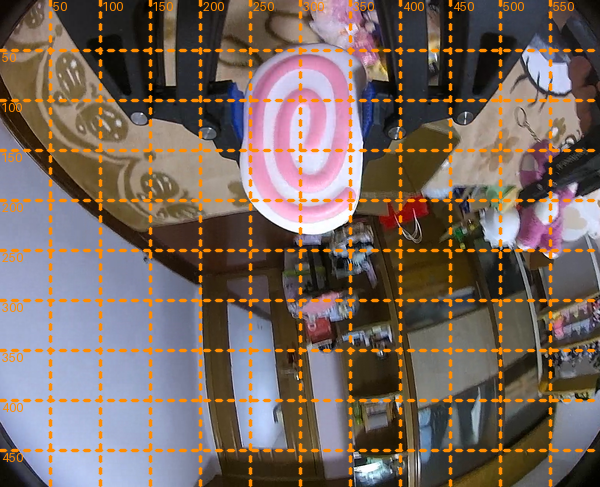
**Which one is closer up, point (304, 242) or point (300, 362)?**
Point (304, 242)

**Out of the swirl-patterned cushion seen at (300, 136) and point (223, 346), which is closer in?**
The swirl-patterned cushion seen at (300, 136)

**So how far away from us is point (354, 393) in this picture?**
Around 1.3 metres

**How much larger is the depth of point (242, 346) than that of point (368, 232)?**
Around 0.5 metres

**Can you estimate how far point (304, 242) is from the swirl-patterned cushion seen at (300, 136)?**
Around 1.4 metres

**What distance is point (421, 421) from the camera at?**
Around 1.0 metres

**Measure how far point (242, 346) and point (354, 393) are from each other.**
Around 1.0 metres

